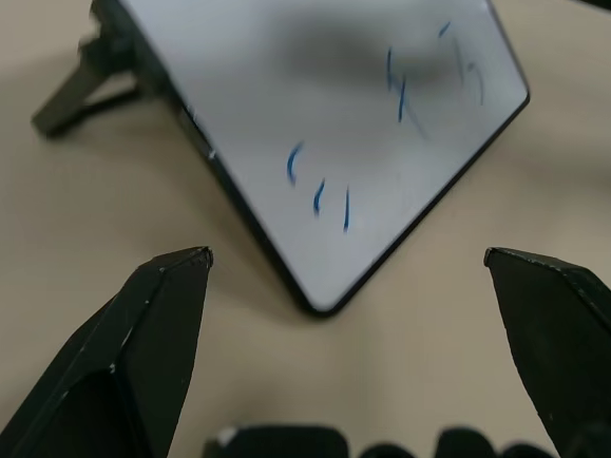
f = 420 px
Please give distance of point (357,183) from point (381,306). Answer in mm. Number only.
57

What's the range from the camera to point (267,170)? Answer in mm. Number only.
159

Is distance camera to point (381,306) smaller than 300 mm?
yes

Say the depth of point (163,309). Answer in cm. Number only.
7

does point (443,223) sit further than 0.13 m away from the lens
yes

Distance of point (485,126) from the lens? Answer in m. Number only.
0.27

